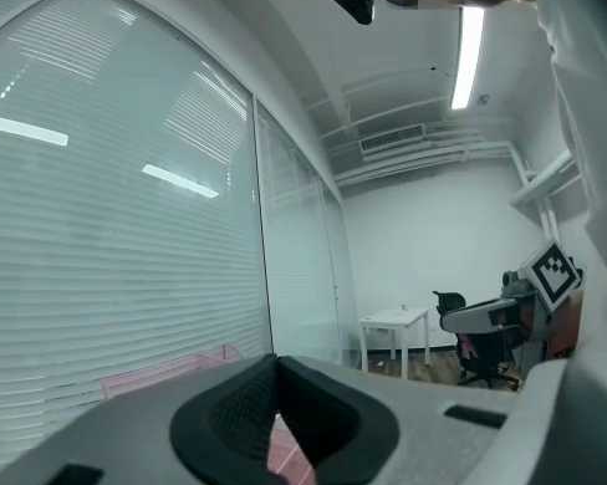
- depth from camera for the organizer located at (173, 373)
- 29.7 centimeters
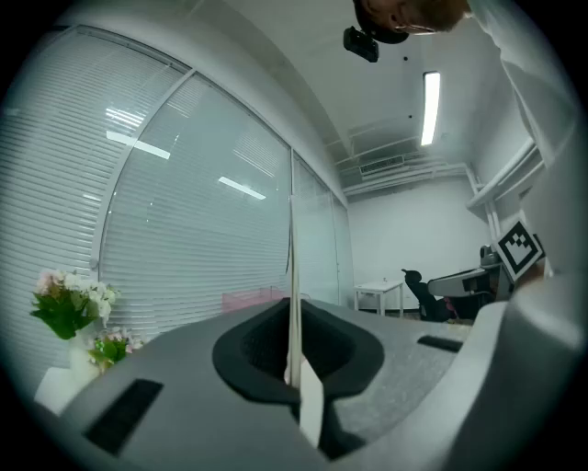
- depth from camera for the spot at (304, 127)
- 172.2 centimeters
